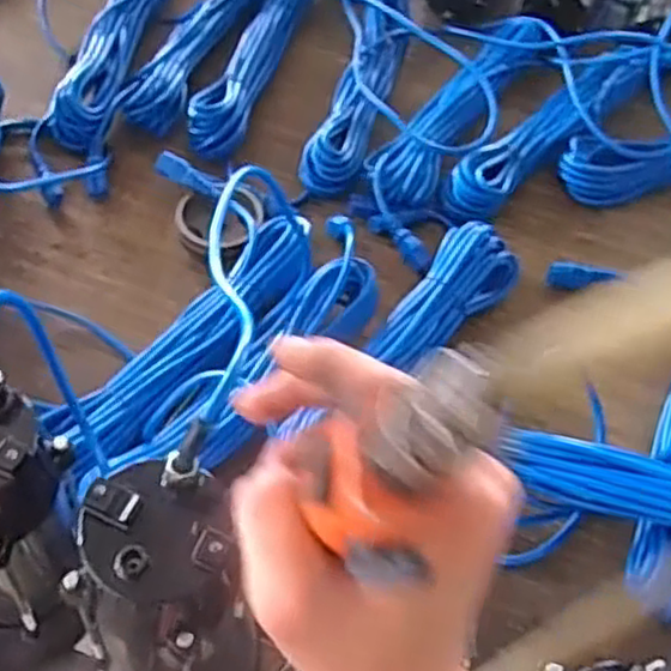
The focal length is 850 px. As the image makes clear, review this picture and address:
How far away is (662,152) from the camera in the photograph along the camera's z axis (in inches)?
38.67

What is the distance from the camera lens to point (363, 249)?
93.7cm

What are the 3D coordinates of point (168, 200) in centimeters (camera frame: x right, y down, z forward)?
(-17.7, -14.3, 88.5)

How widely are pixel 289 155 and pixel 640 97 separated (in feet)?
1.44

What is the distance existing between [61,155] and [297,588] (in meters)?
0.79

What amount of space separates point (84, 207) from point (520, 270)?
18.58 inches

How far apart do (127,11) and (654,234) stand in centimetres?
68.4

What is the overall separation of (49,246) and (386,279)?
0.36m

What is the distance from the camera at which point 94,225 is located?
0.88m

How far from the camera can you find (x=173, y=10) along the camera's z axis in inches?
43.29

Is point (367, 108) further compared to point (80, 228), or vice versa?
point (367, 108)

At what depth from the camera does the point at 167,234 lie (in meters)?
0.89

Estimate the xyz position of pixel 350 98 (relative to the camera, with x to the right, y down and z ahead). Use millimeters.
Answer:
(16, -276, 988)

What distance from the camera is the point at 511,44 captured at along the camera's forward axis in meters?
1.07

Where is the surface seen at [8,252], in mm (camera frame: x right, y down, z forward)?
(-340, -87, 858)

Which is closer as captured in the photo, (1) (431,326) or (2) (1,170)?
(1) (431,326)

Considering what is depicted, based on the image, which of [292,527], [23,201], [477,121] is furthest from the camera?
[477,121]

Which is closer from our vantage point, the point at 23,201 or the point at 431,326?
the point at 431,326

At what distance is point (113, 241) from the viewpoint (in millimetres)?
875

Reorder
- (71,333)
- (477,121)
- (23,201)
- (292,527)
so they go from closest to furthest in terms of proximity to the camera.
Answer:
(292,527), (71,333), (23,201), (477,121)

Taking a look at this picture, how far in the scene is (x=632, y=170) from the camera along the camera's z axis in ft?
3.20

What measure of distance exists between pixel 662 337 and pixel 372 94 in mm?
420

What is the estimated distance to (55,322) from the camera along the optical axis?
80.7 centimetres
